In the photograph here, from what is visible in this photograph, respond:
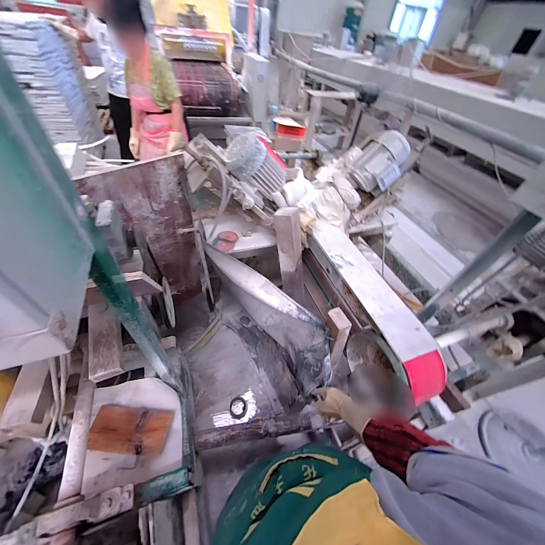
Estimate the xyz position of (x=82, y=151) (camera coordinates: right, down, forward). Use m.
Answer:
(-0.965, -0.616, 1.198)

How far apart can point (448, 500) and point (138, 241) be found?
77.8 centimetres

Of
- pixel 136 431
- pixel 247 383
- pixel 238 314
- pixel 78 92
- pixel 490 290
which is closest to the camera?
pixel 136 431

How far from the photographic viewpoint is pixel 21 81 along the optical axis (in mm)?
1518

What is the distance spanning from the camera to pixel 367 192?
113.9 cm

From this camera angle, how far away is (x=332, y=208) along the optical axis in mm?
1066

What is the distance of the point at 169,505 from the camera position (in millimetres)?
643

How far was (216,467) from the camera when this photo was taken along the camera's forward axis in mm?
988

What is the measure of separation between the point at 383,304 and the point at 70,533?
3.073 ft

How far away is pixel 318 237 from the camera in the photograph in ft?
3.26

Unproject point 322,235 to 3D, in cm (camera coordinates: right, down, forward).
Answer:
(21.1, -15.8, 100.1)

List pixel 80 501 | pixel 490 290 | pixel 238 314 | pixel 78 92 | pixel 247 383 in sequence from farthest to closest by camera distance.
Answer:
pixel 78 92
pixel 238 314
pixel 247 383
pixel 490 290
pixel 80 501

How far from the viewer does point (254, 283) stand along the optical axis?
3.091ft

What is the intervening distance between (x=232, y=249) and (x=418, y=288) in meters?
1.05

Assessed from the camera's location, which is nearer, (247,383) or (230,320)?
(247,383)

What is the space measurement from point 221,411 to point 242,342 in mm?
375

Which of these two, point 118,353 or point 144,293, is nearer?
point 118,353

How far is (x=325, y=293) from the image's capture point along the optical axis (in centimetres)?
114.1

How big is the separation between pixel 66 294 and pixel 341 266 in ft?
2.62

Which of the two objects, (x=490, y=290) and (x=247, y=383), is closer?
(x=490, y=290)

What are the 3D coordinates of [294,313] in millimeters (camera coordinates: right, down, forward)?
(82, 152, 864)

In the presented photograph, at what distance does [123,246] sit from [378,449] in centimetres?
75.0

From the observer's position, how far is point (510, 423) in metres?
1.26
